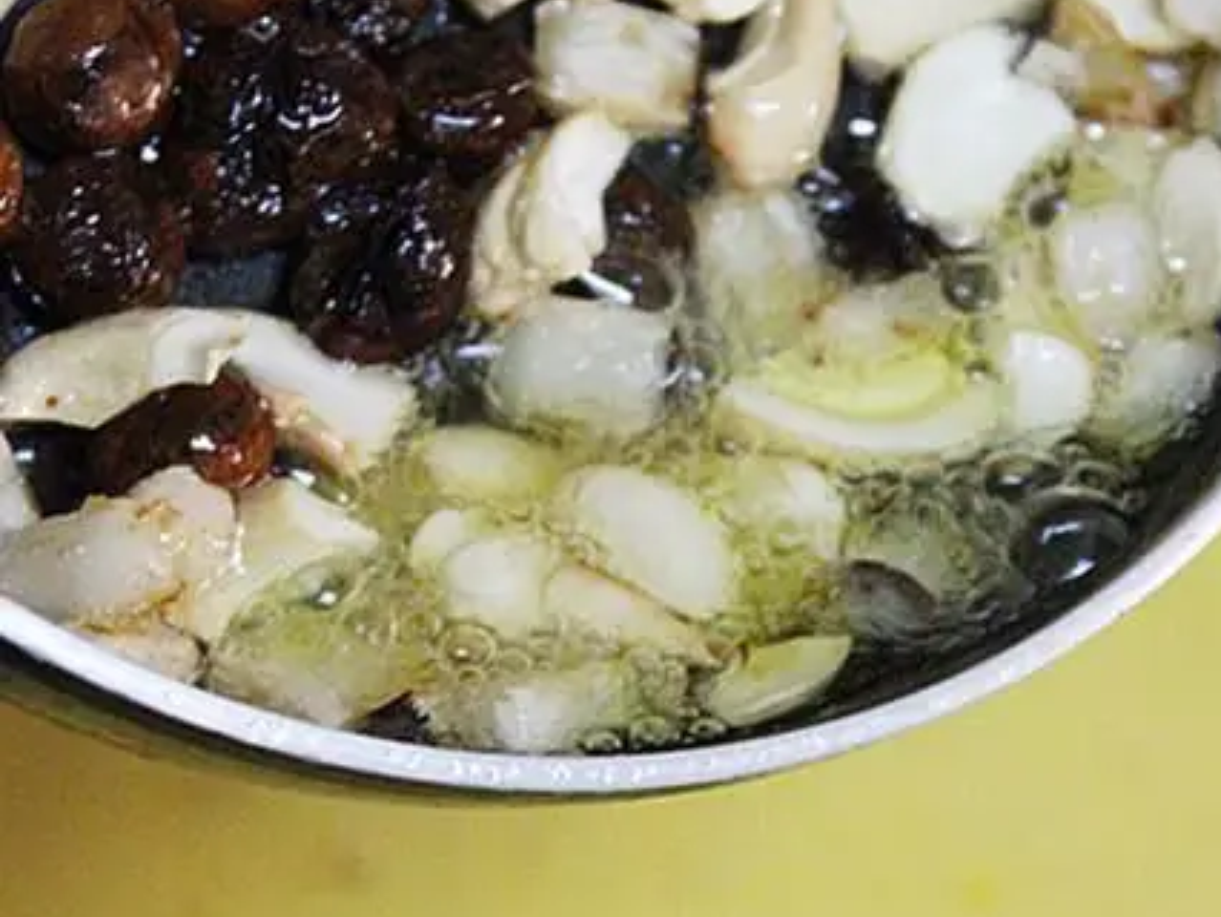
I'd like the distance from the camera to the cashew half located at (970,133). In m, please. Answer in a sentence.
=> Relative to the camera, the cashew half located at (970,133) sits at a depth of 0.28 metres.
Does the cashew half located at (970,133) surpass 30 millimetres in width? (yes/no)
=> No
